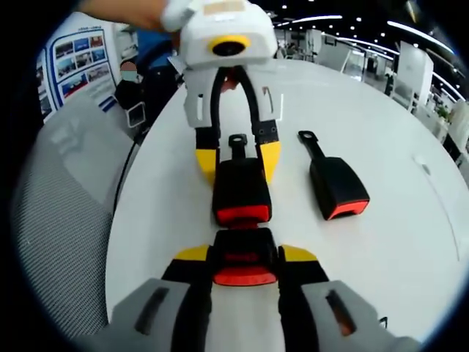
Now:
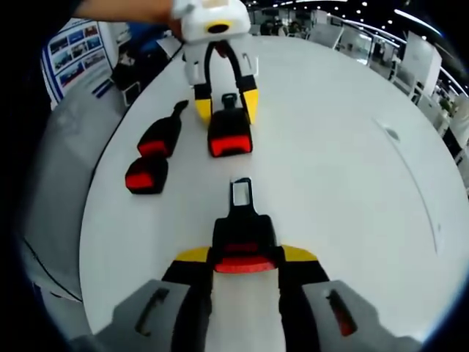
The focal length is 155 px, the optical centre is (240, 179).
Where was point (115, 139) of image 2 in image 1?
[135, 177]
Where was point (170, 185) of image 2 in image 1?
hidden
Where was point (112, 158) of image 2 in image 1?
[138, 209]
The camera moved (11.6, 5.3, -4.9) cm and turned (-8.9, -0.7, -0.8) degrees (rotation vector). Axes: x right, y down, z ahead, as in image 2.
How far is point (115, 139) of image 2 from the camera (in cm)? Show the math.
In image 1: (135, 177)
Lens distortion: too large to triangulate
Depth: about 25.6 cm
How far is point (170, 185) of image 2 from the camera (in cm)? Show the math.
In image 1: hidden, so can't triangulate
Depth: about 17.4 cm
